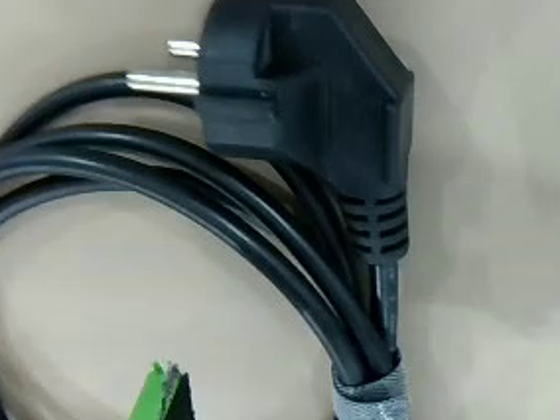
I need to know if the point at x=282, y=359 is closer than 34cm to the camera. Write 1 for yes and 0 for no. 1
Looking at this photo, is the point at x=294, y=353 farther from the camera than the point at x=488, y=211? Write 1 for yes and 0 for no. 1
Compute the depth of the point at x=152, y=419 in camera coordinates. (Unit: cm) 12.3cm.
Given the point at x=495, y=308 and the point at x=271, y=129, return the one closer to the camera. The point at x=271, y=129.
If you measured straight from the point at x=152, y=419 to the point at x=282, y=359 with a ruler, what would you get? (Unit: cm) 6.7cm.
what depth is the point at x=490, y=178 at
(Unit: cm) 15.4cm.
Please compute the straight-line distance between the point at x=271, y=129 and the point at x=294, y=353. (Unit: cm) 7.5cm.
